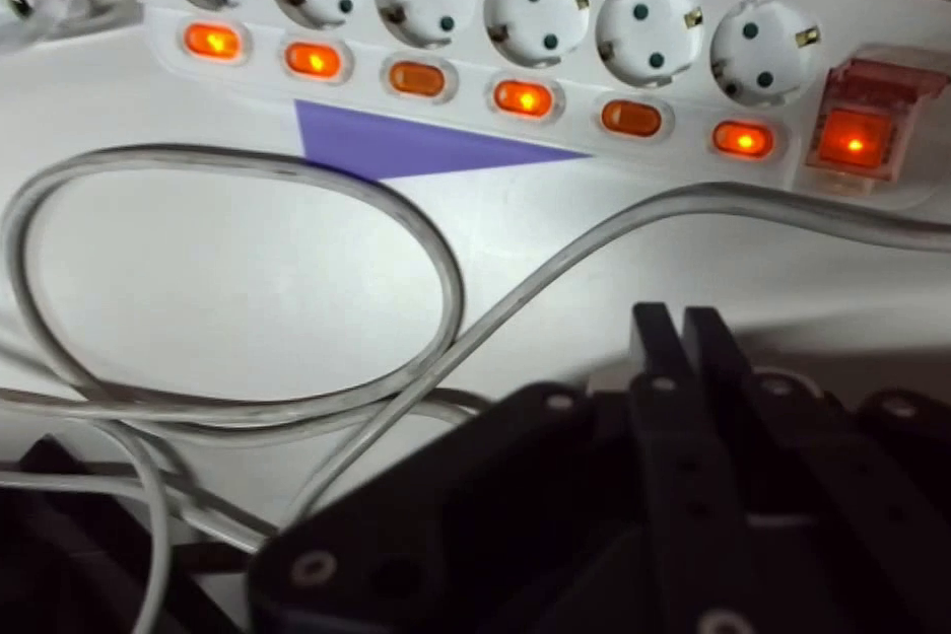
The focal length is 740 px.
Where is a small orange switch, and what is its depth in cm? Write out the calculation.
Position in the image: (853, 135)
Opposite edges: (821, 133), (889, 144)
Size in pixels = √((889 - 821)² + (144 - 133)²) = 69 px
True size ≈ 2.4 cm
Distance = focal length × true size / size in pixels = 740 × 2.4 / 69 = 25.7 cm
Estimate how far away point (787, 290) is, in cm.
32.4
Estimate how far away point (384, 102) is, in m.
0.291
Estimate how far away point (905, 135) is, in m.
0.267
